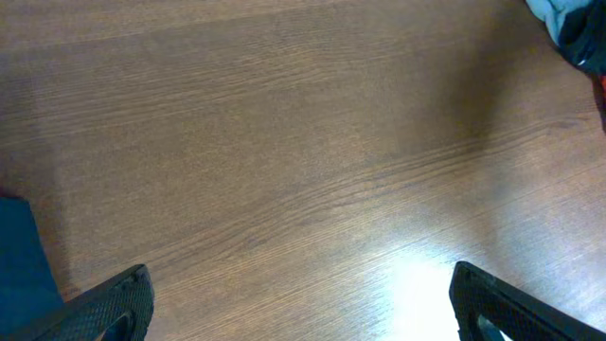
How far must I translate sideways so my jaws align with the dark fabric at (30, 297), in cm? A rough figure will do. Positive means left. 23
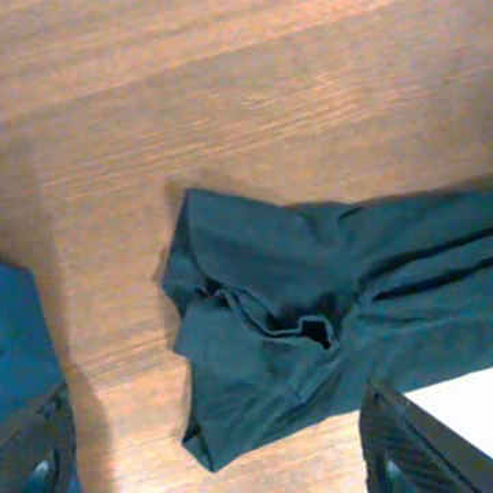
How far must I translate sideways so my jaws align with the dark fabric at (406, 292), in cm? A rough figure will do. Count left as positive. -16
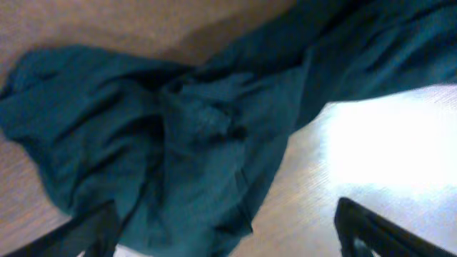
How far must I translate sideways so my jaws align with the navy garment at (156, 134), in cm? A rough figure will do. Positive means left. 5
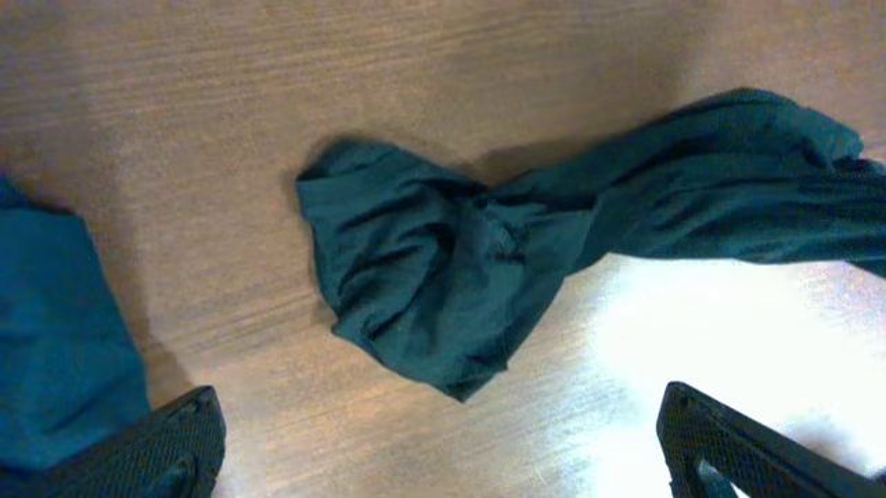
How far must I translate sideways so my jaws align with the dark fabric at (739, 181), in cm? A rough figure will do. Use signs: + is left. -25
